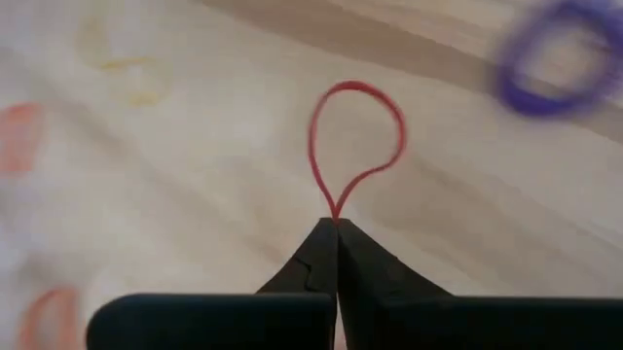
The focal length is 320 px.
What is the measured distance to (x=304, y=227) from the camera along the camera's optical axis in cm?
17.1

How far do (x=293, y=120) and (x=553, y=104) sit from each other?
12.0 centimetres

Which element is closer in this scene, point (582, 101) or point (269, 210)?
point (582, 101)

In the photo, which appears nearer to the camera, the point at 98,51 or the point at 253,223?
the point at 253,223

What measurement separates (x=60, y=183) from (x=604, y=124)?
1.102 ft

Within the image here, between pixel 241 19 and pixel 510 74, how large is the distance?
0.15 m

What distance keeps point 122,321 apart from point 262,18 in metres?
0.19

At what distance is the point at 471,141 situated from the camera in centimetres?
14.4

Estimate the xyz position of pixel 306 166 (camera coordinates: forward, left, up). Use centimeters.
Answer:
(17.2, 0.2, 0.6)

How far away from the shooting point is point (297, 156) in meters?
0.17

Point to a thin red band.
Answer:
(355,141)

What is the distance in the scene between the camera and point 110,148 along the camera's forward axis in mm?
225

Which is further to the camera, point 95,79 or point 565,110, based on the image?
point 95,79

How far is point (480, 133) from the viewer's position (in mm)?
143

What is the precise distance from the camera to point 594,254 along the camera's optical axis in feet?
0.42

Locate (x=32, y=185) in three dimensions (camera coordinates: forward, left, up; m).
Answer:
(0.255, 0.226, -0.006)

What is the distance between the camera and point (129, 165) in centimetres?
21.8

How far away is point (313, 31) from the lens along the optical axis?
173 millimetres
